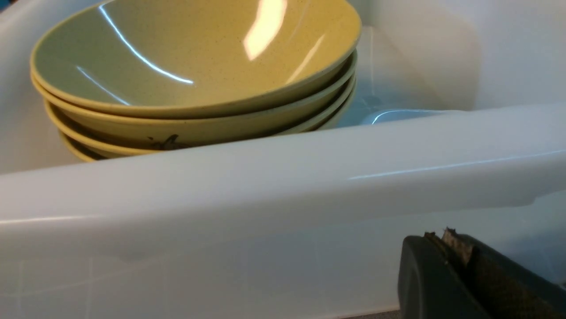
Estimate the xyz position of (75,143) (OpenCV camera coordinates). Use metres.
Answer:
(-0.132, -0.013, 0.252)

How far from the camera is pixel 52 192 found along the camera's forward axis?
13.2 cm

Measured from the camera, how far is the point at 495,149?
5.26 inches

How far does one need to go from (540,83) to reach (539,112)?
0.184 meters

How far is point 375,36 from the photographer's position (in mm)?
570

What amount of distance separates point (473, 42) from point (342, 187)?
313 millimetres

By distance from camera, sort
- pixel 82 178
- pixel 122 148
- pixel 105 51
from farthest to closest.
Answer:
pixel 105 51 → pixel 122 148 → pixel 82 178

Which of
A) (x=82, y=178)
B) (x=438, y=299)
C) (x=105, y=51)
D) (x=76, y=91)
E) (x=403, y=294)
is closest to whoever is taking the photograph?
(x=438, y=299)

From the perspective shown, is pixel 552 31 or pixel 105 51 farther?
pixel 105 51

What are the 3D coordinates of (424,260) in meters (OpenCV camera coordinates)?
(0.034, 0.023, 0.098)

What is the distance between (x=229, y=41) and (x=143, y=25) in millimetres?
80

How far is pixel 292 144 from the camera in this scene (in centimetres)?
13.9

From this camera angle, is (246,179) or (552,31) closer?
(246,179)

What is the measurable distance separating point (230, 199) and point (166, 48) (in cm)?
29.1

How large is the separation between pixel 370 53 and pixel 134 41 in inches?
11.88

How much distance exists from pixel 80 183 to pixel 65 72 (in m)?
0.185

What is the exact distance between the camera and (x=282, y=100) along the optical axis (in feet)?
0.724

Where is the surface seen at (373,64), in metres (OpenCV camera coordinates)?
(0.112, -0.126, 0.505)

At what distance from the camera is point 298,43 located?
14.05 inches

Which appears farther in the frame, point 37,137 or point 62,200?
point 37,137

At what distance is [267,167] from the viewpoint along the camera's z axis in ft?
0.439

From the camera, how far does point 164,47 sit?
376mm

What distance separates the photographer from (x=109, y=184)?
13.3 centimetres
